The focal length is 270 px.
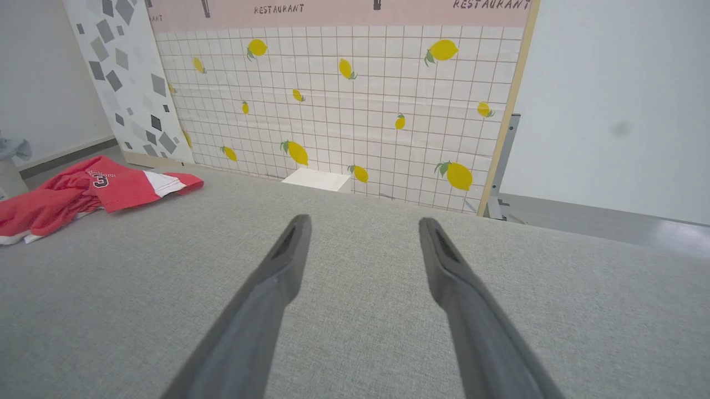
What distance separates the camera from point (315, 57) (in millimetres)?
833

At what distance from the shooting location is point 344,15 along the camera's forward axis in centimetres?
75.0

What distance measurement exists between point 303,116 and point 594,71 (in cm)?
87.8

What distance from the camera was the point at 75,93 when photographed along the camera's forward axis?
1.47 meters

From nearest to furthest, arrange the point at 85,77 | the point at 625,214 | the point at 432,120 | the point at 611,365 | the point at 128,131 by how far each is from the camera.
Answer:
the point at 611,365
the point at 432,120
the point at 625,214
the point at 128,131
the point at 85,77

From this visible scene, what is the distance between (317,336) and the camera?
9.04 inches

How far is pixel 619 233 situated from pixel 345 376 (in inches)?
42.81

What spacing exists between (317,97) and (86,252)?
724 millimetres

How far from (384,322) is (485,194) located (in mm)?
725

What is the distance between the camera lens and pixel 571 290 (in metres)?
0.27

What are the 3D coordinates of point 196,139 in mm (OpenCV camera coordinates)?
(-689, -256, 1179)

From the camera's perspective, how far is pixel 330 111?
90.1 centimetres

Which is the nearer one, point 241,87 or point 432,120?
point 432,120

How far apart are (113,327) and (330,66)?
0.80 meters

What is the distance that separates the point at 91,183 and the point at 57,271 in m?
0.14

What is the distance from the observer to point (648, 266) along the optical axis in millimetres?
306

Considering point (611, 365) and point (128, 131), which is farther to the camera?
point (128, 131)

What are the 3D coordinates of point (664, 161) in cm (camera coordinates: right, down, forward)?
(93.1, -11.1, 78.6)

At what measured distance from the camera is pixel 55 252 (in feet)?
1.07

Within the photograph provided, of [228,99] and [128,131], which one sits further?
[128,131]

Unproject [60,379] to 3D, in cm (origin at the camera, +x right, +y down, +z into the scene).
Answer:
(-23.4, 14.4, 20.1)

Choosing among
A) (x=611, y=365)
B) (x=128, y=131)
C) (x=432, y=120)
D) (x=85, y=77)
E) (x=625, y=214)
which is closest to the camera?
(x=611, y=365)

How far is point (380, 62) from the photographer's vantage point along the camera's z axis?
0.78 m
